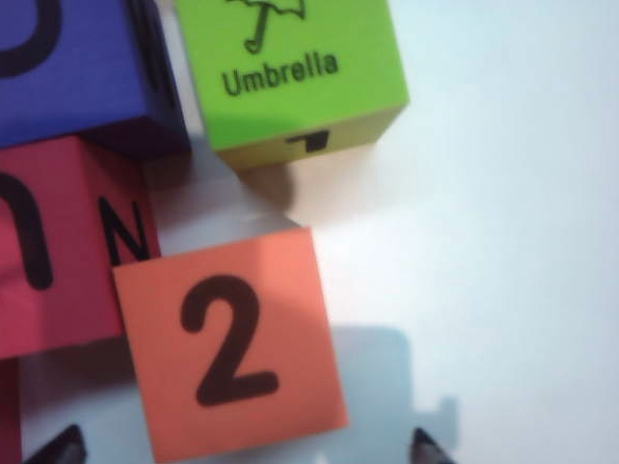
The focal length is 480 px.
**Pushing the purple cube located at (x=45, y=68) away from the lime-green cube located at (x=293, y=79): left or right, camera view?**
Left.

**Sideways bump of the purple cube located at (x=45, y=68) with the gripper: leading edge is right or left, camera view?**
Left.

